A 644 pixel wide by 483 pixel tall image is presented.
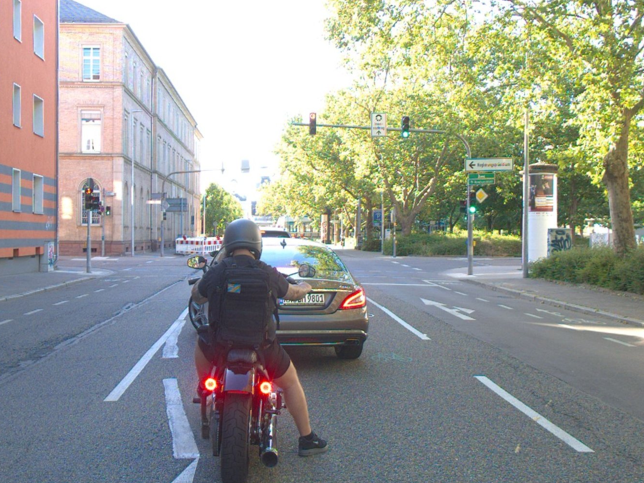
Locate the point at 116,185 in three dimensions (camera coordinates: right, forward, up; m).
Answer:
(-12.64, 47.48, 3.26)

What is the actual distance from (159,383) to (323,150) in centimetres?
6288

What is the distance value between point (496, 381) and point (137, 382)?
149 inches

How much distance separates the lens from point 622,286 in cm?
2025

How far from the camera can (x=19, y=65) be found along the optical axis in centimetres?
2595

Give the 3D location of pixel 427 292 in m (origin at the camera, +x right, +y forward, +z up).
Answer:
(2.83, 21.21, -1.32)

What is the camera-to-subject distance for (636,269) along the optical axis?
19.3 metres

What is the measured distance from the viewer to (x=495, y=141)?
1948 inches

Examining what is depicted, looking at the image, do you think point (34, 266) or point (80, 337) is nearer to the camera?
point (80, 337)

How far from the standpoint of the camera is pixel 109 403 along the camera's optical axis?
23.1ft

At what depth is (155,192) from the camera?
5994cm

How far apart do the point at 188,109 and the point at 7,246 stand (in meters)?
55.8

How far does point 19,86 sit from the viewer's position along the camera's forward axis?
85.2 feet

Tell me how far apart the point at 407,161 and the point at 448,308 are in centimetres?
3594

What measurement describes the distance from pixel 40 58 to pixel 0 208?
22.5 feet

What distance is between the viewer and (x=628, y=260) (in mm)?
19907

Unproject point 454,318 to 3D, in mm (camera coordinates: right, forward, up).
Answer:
(2430, 14602, -1357)

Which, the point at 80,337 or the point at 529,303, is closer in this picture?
the point at 80,337

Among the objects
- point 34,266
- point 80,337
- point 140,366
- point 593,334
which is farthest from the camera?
point 34,266

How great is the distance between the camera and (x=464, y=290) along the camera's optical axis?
74.1ft

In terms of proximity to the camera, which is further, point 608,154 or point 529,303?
point 608,154

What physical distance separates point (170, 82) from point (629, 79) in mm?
50211

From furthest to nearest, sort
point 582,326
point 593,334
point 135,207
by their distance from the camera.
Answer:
point 135,207, point 582,326, point 593,334
